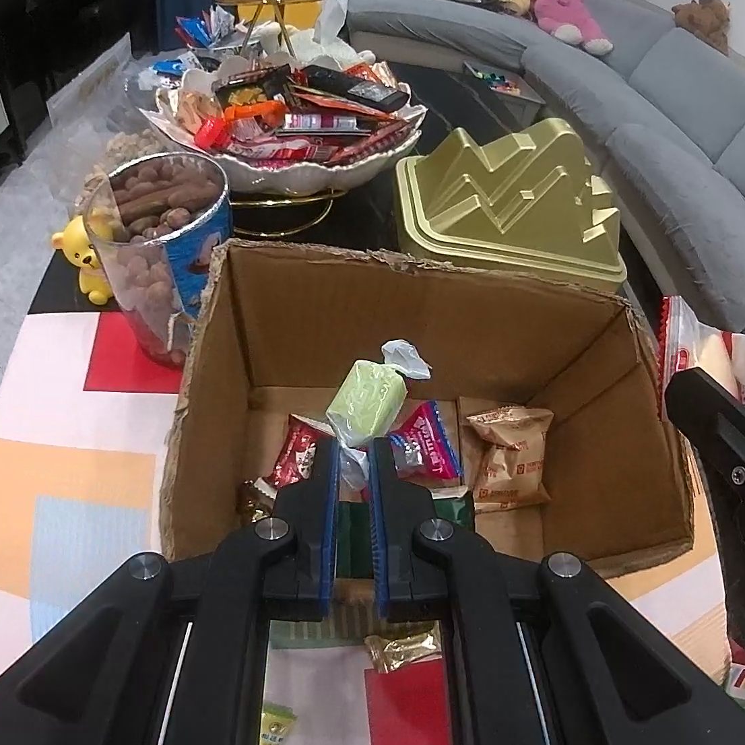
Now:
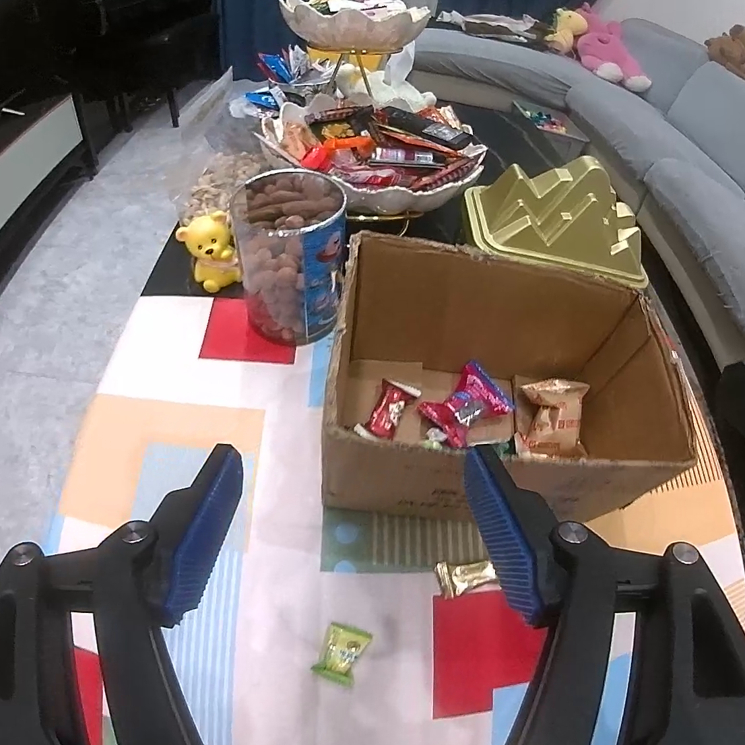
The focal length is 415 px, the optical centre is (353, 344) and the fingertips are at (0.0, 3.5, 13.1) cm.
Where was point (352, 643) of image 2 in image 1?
[275, 725]
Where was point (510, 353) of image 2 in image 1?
[453, 372]
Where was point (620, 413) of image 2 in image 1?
[597, 452]
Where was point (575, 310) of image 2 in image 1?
[538, 324]
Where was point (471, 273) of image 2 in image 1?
[391, 285]
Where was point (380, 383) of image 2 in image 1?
[287, 420]
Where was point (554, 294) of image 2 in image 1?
[509, 305]
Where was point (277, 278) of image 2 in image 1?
[148, 296]
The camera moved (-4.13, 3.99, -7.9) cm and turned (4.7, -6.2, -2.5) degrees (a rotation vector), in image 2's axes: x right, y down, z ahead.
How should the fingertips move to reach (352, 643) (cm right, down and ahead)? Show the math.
Match in image 1: (275, 725)
Lens distortion: too large to triangulate
Depth ~ 23.7 cm
Right of the camera ~ 0.0 cm
Down from the camera ~ 21.1 cm
From the fingertips = (right, down, depth) - fingertips = (0.0, 21.1, 23.7) - (0.0, 3.5, 13.1) = (0.0, 17.6, 10.6) cm
Would closing now pinch that exact spot? no
